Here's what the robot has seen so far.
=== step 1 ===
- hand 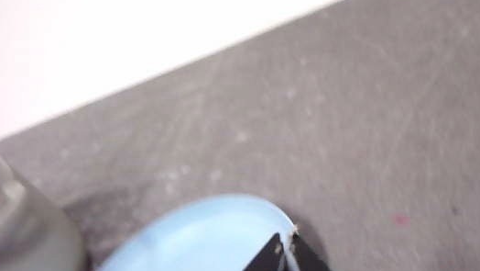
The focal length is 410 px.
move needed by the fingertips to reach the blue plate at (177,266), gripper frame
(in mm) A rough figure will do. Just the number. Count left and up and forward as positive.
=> (92, -137, 183)
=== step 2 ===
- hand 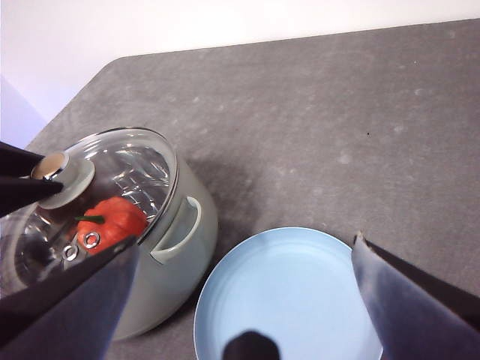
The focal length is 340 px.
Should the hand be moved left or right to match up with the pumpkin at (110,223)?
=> left
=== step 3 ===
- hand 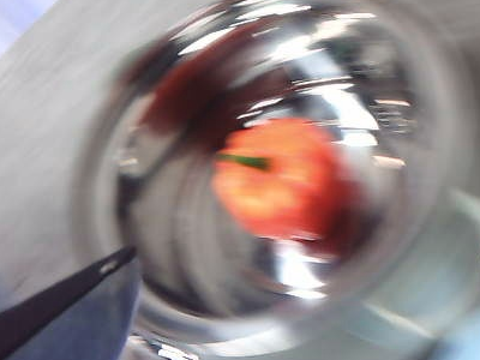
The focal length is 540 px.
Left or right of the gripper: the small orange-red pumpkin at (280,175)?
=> left
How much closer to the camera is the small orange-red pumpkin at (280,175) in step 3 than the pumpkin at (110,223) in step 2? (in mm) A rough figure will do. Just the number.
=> 83
